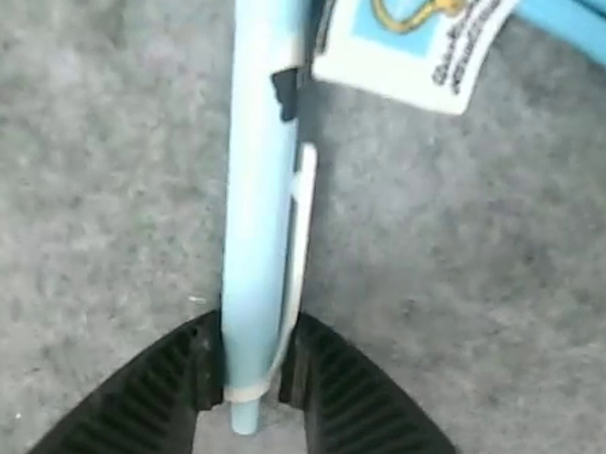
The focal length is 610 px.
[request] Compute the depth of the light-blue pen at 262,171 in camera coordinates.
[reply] Depth: 0.096m.
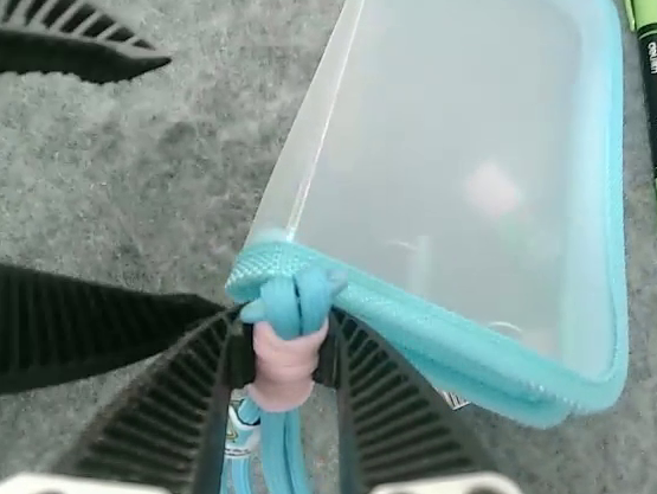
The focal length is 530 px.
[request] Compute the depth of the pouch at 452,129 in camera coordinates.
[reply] Depth: 0.235m.
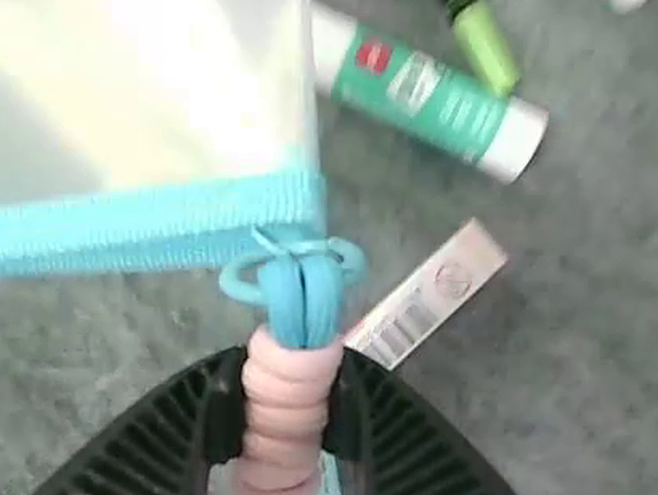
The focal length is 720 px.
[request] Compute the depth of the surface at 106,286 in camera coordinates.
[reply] Depth: 0.219m.
